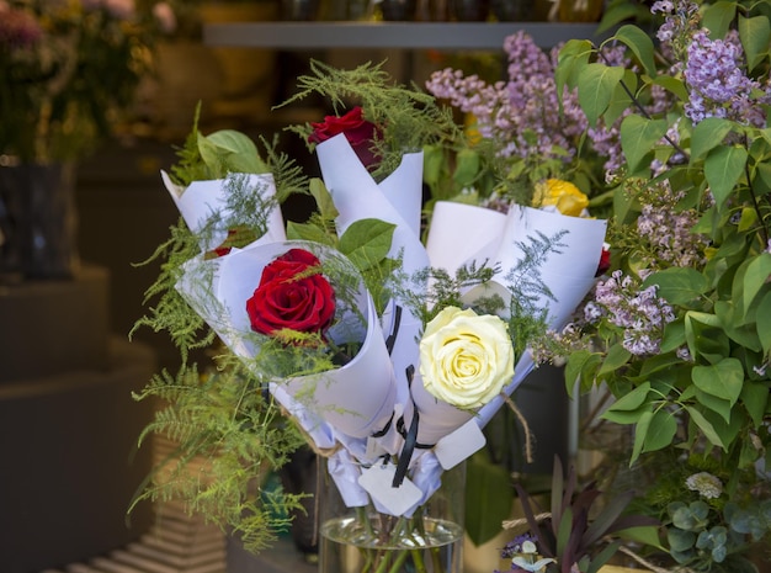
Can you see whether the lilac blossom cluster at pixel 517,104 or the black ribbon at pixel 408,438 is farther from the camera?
the lilac blossom cluster
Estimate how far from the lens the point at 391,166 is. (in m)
1.492 meters
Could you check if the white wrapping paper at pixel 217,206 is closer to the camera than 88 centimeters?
no
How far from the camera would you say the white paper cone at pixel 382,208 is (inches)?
58.0 inches
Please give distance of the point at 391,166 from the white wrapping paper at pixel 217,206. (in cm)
14.1 centimeters
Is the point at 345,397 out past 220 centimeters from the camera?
no
